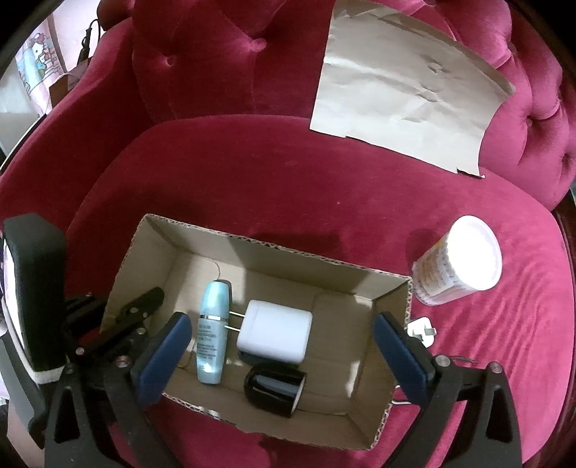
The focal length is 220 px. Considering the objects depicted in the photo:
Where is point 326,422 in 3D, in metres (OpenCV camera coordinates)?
(0.032, 0.132, 0.128)

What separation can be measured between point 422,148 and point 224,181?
0.297 metres

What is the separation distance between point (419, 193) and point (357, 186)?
8.8 centimetres

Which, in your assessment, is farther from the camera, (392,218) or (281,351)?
(392,218)

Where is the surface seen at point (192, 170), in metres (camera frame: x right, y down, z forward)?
(-0.129, -0.112, 0.276)

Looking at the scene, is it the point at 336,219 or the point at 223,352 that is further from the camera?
the point at 336,219

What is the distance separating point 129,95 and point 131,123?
69mm

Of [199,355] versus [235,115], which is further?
[235,115]

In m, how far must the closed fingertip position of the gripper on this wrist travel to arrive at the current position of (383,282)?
0.071

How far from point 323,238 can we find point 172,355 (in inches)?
6.94

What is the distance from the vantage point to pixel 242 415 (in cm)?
11.4

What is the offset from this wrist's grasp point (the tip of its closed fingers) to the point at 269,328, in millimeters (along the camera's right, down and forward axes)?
(-13, 22, 28)

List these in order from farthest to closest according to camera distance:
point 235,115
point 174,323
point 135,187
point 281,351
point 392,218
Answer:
point 235,115
point 135,187
point 392,218
point 281,351
point 174,323

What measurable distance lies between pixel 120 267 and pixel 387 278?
19.8 centimetres

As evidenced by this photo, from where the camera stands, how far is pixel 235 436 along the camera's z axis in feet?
0.465

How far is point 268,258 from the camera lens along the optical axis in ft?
0.529

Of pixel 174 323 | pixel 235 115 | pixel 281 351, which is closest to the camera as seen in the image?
pixel 174 323

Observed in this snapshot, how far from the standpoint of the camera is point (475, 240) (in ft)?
0.423

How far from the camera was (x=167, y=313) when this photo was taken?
0.191 metres

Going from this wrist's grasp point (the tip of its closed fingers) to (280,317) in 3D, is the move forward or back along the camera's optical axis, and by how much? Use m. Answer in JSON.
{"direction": "forward", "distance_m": 0.032}

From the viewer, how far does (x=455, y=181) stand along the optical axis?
0.249 metres

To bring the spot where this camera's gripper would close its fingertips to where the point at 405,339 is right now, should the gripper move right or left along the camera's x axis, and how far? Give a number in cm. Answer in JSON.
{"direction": "right", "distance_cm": 5.1}

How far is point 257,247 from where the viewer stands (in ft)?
0.490

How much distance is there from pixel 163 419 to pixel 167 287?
0.140m

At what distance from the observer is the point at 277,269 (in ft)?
0.596

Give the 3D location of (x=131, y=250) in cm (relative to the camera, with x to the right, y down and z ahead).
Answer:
(-12.4, 0.1, 14.9)

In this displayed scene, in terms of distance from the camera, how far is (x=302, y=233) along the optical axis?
0.225 m
